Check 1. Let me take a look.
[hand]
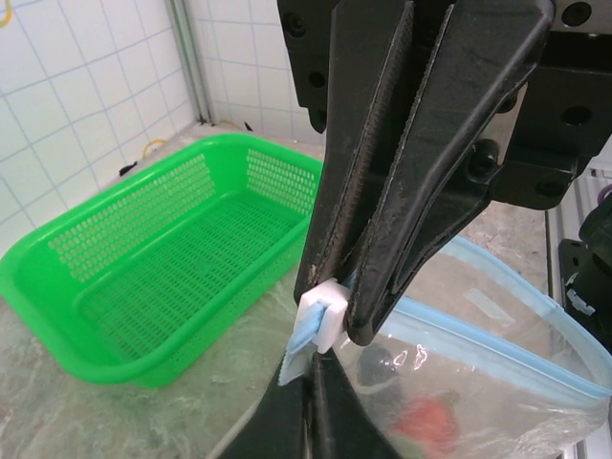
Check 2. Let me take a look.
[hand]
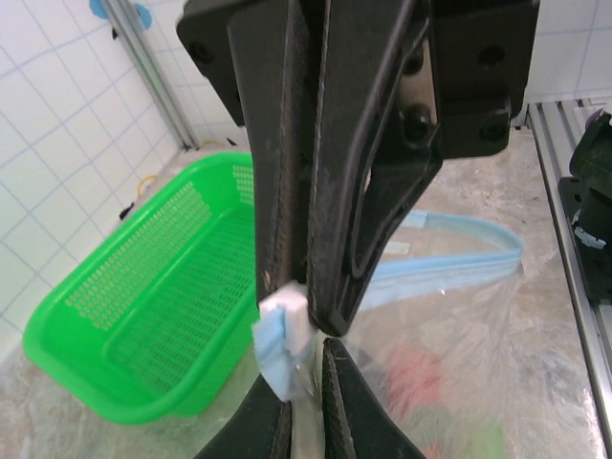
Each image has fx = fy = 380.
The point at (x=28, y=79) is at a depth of 586 mm.
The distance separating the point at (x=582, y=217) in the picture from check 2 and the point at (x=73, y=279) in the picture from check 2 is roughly 622 mm.
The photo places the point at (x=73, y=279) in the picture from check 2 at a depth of 476 mm.
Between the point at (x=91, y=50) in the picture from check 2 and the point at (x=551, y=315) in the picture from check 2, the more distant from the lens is the point at (x=91, y=50) in the picture from check 2.
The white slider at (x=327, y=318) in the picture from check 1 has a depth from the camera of 79 mm.
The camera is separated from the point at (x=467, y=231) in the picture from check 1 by 546 mm.
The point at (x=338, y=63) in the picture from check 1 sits 89 mm from the camera.
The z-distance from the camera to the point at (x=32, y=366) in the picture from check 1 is 420 mm.
